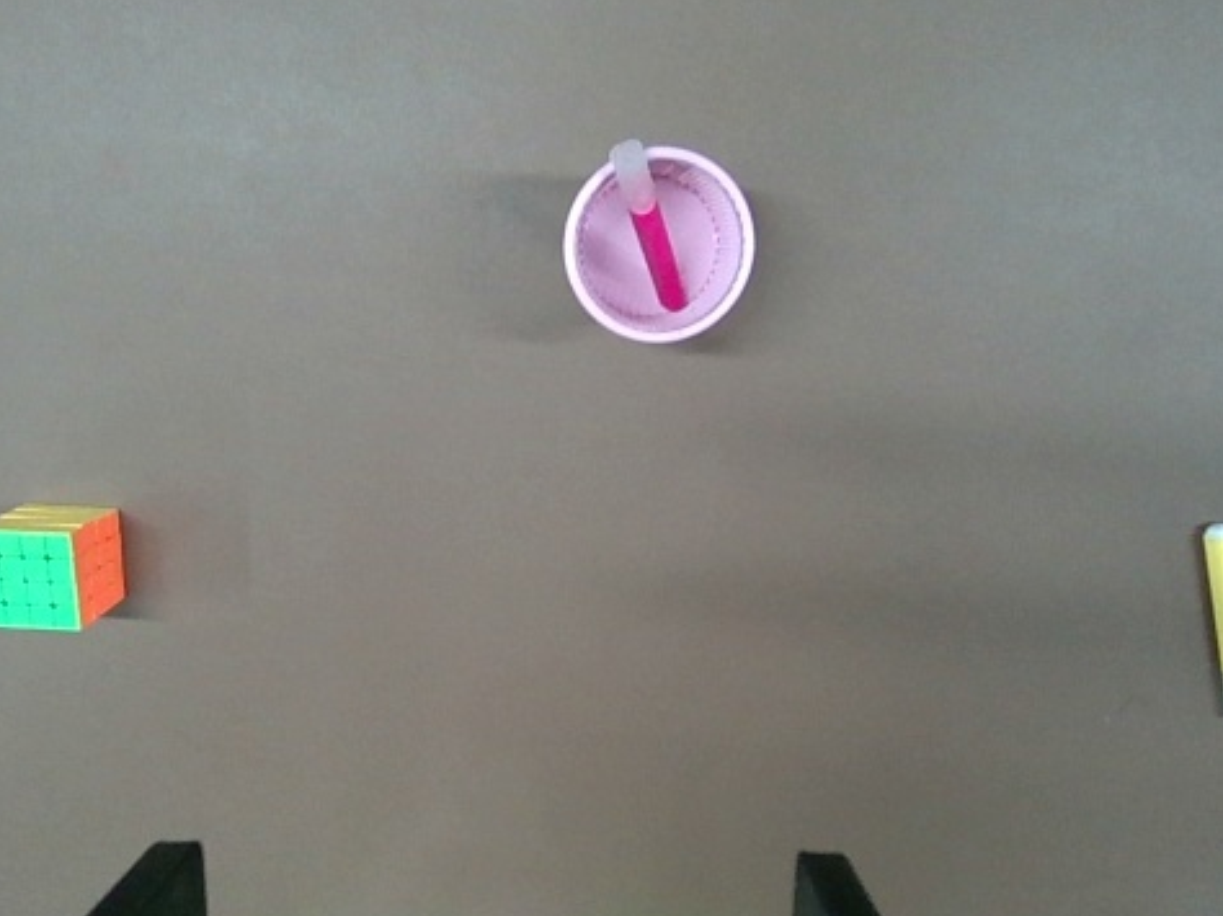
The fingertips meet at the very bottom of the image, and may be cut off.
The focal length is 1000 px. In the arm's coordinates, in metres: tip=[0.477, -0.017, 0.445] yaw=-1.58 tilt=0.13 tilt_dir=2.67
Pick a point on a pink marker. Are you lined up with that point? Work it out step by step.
Pink marker: at (633, 171)
Where the gripper would land: (587, 483)
Error right in the picture ≈ 0.028 m
Error up in the picture ≈ 0.162 m
Picture right, in the arm's axes = (cos(yaw), sin(yaw)) = (cos(-1.58), sin(-1.58)) = (-0.009, -1.000)
Picture up, in the arm's axes = (-sin(yaw), cos(yaw)) = (1.000, -0.009)
Move = error right · picture right + error up · picture up = 0.028 · (-0.009, -1.000) + 0.162 · (1.000, -0.009) = (0.162, -0.029) m
Target = tip + move = (0.477, -0.017) + (0.162, -0.029) = (0.639, -0.046) m
Length of the move = √(0.162² + (-0.029)²) = 0.165 m
Lined up (within 0.02 m)? 0.165 ≥ 0.02, so no
